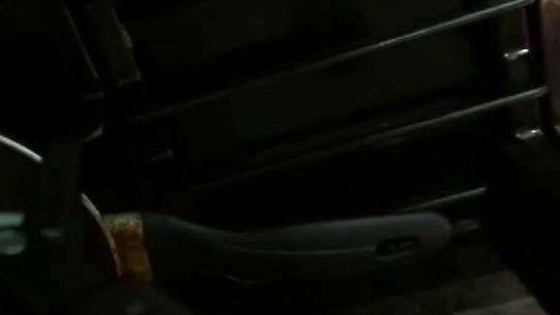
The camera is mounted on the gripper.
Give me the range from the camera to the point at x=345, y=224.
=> From the lens, the point at x=345, y=224 is about 35.8 cm away.
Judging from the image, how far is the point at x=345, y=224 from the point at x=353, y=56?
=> Measured in 3D, the distance from the point at x=345, y=224 to the point at x=353, y=56 is 9.0 cm.
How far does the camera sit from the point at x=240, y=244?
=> The camera sees the point at x=240, y=244 at a depth of 35.8 cm.
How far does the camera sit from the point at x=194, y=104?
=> From the lens, the point at x=194, y=104 is about 38.7 cm away.
